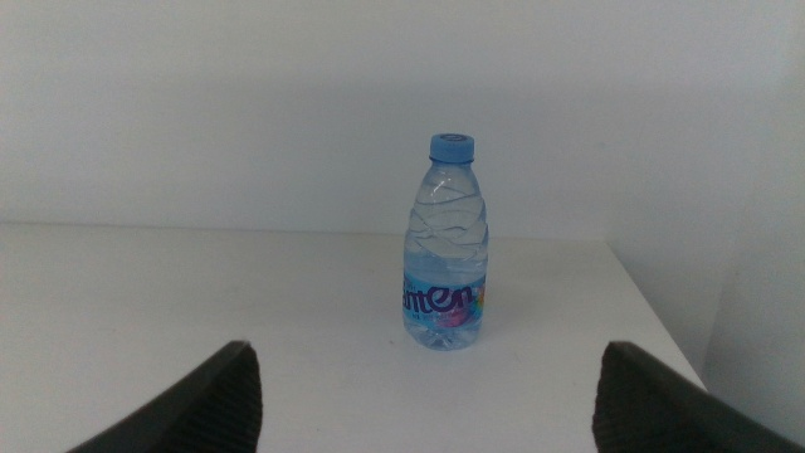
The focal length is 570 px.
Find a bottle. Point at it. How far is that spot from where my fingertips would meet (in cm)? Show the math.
Where the fingertips would meet: at (434, 377), depth: about 11.9 cm
Bottle: at (448, 233), depth: about 42.9 cm
Forward = object depth - fingertip depth = 42.9 - 11.9 = 31.0 cm
Right of the fingertips: about 2.8 cm
Down from the fingertips: about -2.5 cm
Total distance = sqrt(forward^2 + right^2 + down^2) = sqrt(31.0^2 + 2.8^2 + (-2.5)^2) = 31.2 cm
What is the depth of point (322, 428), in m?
0.374
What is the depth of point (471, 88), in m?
0.614
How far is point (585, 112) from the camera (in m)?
0.620
